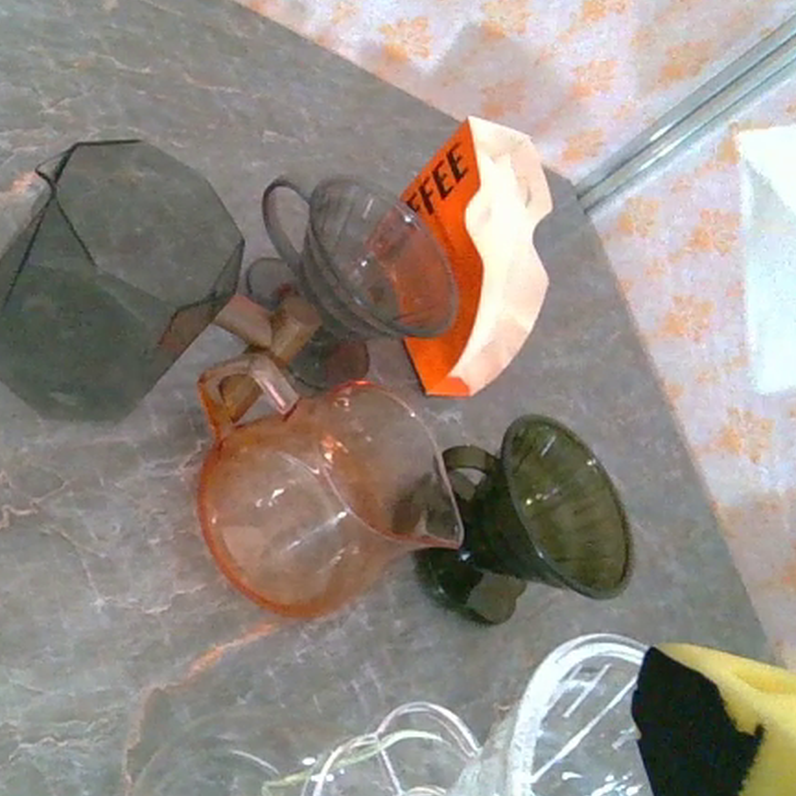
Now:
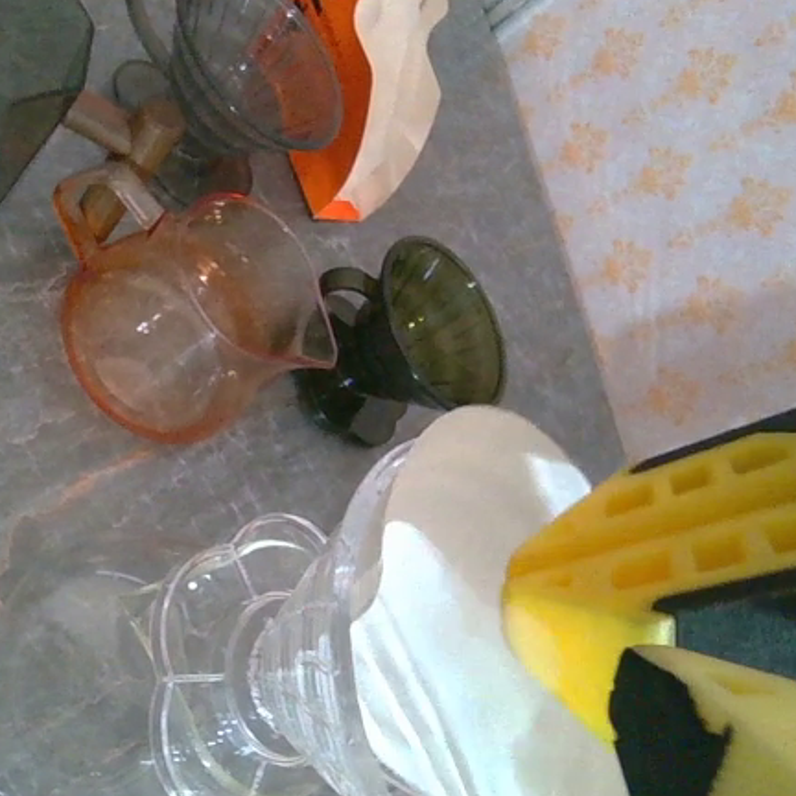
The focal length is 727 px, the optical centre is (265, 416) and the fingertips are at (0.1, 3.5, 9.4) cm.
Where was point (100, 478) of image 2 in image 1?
[227, 650]
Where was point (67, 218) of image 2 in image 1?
[209, 402]
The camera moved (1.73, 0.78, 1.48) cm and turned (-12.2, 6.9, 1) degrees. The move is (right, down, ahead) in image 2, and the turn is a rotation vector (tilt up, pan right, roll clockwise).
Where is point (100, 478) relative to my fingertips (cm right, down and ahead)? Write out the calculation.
In image 1: (227, 650)
Lens distortion: small
Without the rotation = (227, 650) rotated by (12.2, -6.9, -1) degrees = (144, 491)
Disparity in x = 144 - 100 = 44 px
Pixels from centre = 144 - 265 = -121 px
Depth = (focal length * move right - pixels from centre * move ahead) / disparity = (727 * 1.73 - (-121) * 1.48) / 44 = (1257.71 - (-179.08)) / 44 = 1436.79 / 44 = 32.7 cm
Right of the camera = (x - centre x) * depth / focal length = (100 - 265) * 32.7 / 727 = -7.4 cm
Down from the camera = (y - centre y) * depth / focal length = (478 - 416) * 32.7 / 727 = 2.8 cm
From the fingertips = (right, down, depth) - fingertips = (-7.4, 2.8, 32.7) - (0.1, 3.5, 9.4) = (-7.5, -0.7, 23.3) cm
Would closing now pinch that exact spot? no
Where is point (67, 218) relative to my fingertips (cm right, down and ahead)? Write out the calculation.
In image 1: (209, 402)
Lens distortion: small
Without the rotation = (209, 402) rotated by (12.2, -6.9, -1) degrees = (115, 244)
Disparity in x = 115 - 67 = 48 px
Pixels from centre = 115 - 265 = -150 px
Depth = (focal length * move right - pixels from centre * move ahead) / disparity = (727 * 1.73 - (-150) * 1.48) / 48 = (1257.71 - (-222)) / 48 = 1479.71 / 48 = 30.8 cm
Right of the camera = (x - centre x) * depth / focal length = (67 - 265) * 30.8 / 727 = -8.4 cm
Down from the camera = (y - centre y) * depth / focal length = (218 - 416) * 30.8 / 727 = -8.4 cm
From the fingertips = (right, down, depth) - fingertips = (-8.4, -8.4, 30.8) - (0.1, 3.5, 9.4) = (-8.5, -11.9, 21.4) cm
Would closing now pinch that exact spot? no
